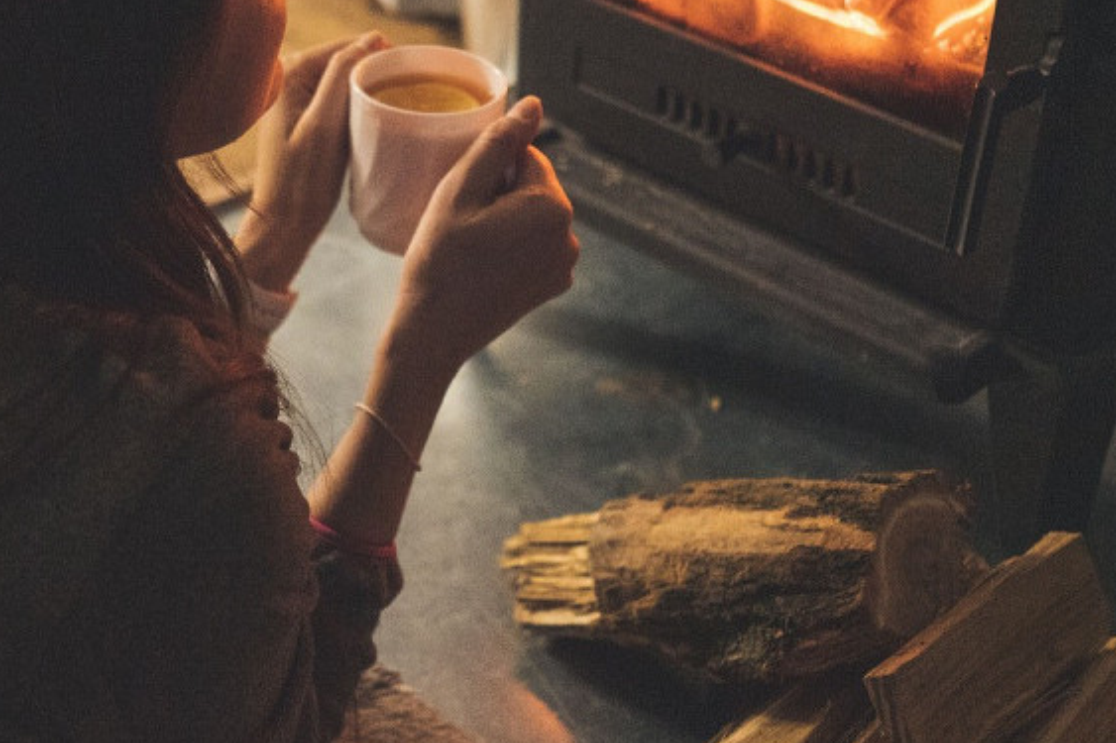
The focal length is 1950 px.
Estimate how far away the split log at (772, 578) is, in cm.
134.3
